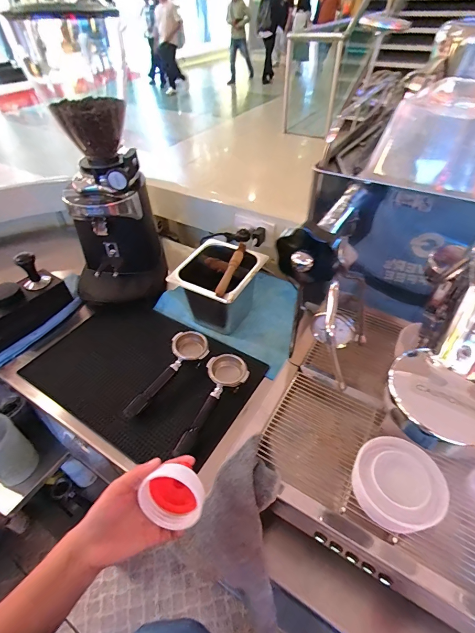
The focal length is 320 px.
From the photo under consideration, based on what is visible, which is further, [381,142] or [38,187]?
[38,187]

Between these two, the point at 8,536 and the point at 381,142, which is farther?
the point at 8,536

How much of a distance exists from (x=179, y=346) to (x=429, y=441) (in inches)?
19.34

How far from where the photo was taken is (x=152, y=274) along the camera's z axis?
85.7 cm

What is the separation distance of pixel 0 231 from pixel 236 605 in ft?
4.828

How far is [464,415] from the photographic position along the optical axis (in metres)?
0.262

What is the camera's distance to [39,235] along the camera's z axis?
3.727 ft

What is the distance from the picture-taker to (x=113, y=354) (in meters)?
0.805

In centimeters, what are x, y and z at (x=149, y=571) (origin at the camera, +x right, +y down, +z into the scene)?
(-30.4, 87.9, 111.9)

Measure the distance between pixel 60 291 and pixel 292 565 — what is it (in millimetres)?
864

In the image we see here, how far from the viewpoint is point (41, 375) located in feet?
2.389

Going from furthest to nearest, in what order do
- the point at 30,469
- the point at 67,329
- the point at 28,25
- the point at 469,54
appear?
1. the point at 28,25
2. the point at 30,469
3. the point at 67,329
4. the point at 469,54

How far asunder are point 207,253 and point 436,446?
0.577 meters

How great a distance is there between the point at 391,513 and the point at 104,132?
790mm

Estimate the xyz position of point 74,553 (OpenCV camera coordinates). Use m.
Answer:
(-0.166, 0.241, 0.331)

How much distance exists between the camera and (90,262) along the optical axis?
0.833 meters

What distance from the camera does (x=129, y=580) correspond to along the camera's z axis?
1099 mm

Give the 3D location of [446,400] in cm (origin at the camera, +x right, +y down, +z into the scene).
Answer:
(17.3, 7.0, 26.9)

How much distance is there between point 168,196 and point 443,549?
1.215 meters

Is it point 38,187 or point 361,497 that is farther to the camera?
point 38,187

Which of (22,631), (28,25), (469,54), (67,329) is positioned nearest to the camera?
(22,631)

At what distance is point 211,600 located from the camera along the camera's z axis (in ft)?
3.524

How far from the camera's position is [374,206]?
27.24 inches
